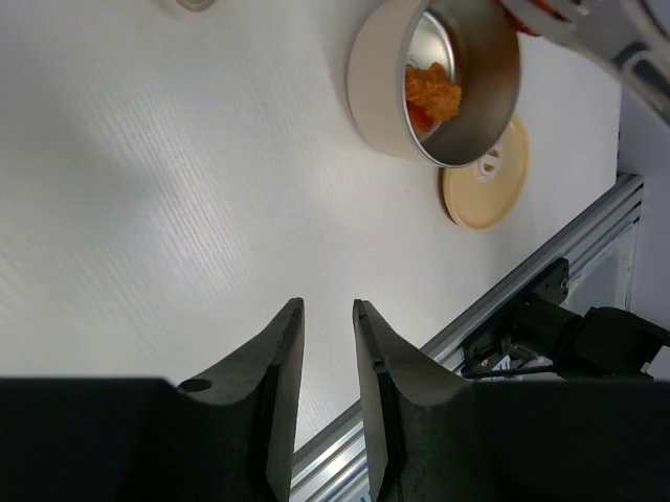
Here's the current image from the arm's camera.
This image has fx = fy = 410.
Q1. Give the depth of pixel [286, 185] relative to the camera.
A: 7.4 in B: 11.2 in C: 16.9 in D: 4.9 in
A1. B

Q2. From where this photo was taken, how far away is pixel [320, 107]?
A: 32.8 in B: 19.0 in C: 6.4 in D: 11.0 in
A2. D

Q3. whether pixel [249, 469] is farther from the viewer than pixel [399, 244]
A: Yes B: No
A3. B

Q4. depth of pixel [380, 124]
A: 6.8 in B: 10.6 in
A4. B

Q5. distance from pixel [380, 124] to pixel [239, 482]?
A: 9.6 in B: 4.3 in C: 6.4 in D: 14.3 in
A5. A

Q6. How far into the scene is pixel [376, 226], counting from the camera?
A: 13.4 in B: 26.3 in C: 101.1 in D: 51.6 in
A6. A

Q7. How far would I have to move to get from pixel [249, 469] to pixel [376, 226] in a straight line?
A: 11.4 in B: 21.4 in
A7. A

Q8. how far away is pixel [239, 482] from the camera in this shot
A: 2.4 in B: 1.7 in
A8. A

